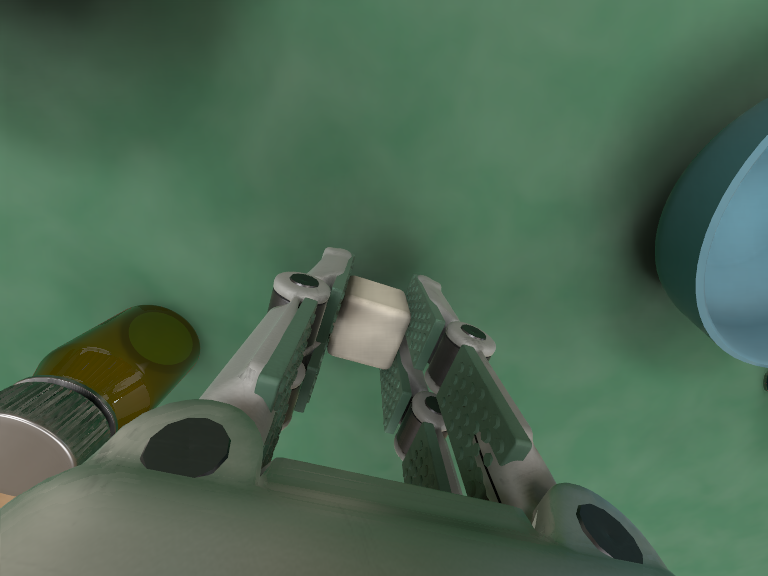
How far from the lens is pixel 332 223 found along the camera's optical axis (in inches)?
5.93

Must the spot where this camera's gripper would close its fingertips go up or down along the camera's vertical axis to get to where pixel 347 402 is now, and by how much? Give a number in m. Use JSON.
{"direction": "down", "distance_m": 0.055}

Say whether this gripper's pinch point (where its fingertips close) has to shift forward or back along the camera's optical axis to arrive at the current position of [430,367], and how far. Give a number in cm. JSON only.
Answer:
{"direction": "back", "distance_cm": 3.0}

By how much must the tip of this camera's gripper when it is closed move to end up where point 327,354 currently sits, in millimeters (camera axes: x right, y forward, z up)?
(-26, 50, -22)

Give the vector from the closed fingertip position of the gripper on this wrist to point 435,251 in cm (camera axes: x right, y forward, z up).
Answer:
(3.4, 3.0, 3.7)

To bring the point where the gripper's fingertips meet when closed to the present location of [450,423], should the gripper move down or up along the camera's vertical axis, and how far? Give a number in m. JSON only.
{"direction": "down", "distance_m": 0.018}

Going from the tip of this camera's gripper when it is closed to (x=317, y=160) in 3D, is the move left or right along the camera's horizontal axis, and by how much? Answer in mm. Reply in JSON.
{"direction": "left", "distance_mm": 24}

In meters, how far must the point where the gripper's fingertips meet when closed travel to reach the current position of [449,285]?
0.06

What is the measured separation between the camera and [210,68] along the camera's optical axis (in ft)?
0.41

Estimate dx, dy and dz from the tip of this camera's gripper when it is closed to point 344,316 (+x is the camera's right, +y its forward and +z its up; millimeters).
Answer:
(-8, -13, 7)

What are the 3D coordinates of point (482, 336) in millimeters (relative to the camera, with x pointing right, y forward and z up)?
(30, 92, -15)

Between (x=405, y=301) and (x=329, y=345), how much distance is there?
36mm

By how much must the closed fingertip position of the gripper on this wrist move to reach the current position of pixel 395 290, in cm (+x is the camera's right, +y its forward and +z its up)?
(1.2, 0.8, 1.6)

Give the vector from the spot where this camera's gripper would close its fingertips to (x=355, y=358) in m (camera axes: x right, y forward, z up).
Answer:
(-0.004, -0.006, -0.011)

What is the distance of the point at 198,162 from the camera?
0.454ft

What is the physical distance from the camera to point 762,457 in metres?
0.22

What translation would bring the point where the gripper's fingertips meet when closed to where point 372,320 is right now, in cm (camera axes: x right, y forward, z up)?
(0.3, -1.2, 0.5)

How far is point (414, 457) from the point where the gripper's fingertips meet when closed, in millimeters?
52

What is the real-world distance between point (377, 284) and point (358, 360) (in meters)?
0.03

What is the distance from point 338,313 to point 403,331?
0.03 metres
